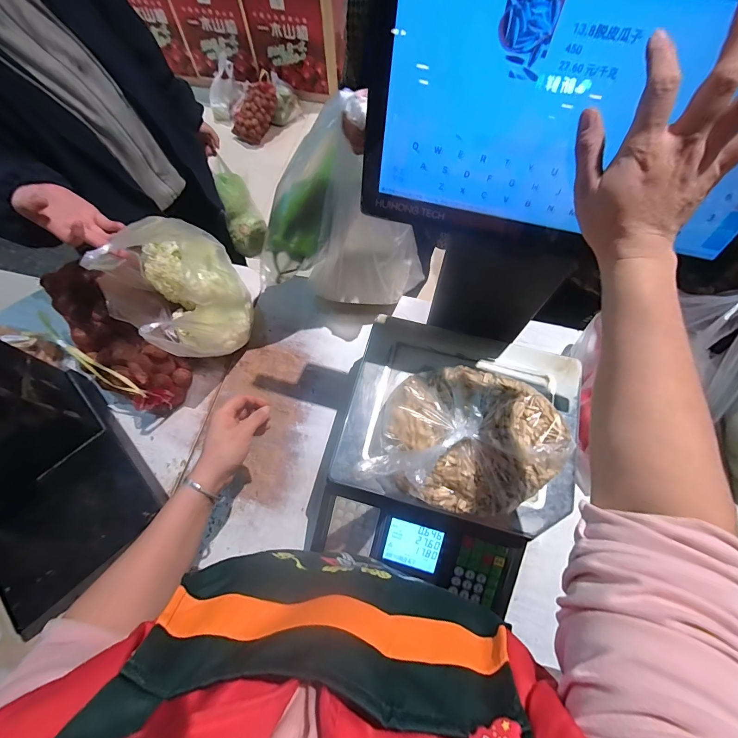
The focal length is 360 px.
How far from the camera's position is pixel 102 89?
0.716 meters

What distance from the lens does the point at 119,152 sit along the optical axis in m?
0.789

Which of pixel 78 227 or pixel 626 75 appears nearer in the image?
pixel 626 75

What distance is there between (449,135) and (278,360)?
546mm

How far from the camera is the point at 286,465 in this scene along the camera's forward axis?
678 millimetres

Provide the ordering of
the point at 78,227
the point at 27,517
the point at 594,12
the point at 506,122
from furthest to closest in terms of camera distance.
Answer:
the point at 27,517
the point at 78,227
the point at 506,122
the point at 594,12

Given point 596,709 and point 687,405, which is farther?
point 687,405

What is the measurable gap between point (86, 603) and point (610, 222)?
0.596 meters

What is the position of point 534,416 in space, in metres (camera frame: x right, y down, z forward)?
(0.227, 0.065, 0.494)

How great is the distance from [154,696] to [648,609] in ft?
0.948

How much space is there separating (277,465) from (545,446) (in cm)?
46.2

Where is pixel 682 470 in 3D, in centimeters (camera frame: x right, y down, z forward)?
(22.1, 7.1, 25.3)

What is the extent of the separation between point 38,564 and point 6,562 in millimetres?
51

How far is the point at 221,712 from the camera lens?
0.185 metres

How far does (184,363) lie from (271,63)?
216.8cm

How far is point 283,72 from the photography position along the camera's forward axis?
6.900 feet

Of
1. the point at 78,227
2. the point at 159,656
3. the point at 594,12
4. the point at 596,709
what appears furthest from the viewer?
the point at 78,227

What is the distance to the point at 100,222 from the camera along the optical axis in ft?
1.748

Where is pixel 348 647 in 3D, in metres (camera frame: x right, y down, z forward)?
(-0.014, 0.188, 0.243)

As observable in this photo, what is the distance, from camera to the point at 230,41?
195.0cm

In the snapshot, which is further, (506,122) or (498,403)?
(498,403)

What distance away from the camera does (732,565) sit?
0.226 metres

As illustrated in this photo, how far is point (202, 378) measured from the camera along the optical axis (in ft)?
2.434
